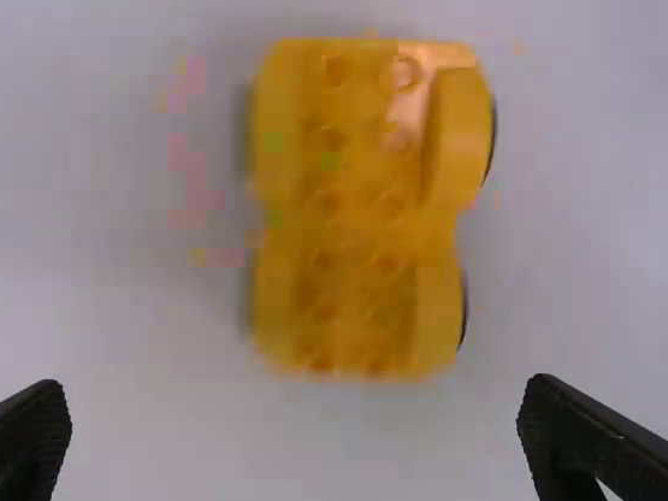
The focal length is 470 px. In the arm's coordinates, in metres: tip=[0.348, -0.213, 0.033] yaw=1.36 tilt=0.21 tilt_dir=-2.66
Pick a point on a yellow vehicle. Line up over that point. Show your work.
Yellow vehicle: at (355, 217)
Going straight down, the gripper lands at: (311, 328)
Gap right in the picture ~ 0.010 m
Gap up in the picture ~ 0.030 m
Picture right, in the arm's axes = (cos(yaw), sin(yaw)) = (cos(1.36), sin(1.36)) = (0.209, 0.978)
Picture up, in the arm's axes = (-sin(yaw), cos(yaw)) = (-0.978, 0.209)
Move = gap right * picture right + gap up * picture up = 0.010 * (0.209, 0.978) + 0.030 * (-0.978, 0.209) = (-0.027, 0.016) m
Goal = tip + move = (0.348, -0.213) + (-0.027, 0.016) = (0.321, -0.197) m
Distance to move = sqrt((-0.027)**2 + 0.016**2) = 0.031 m
Lined up before moving (within 0.02 m)? 0.031 >= 0.02, so no
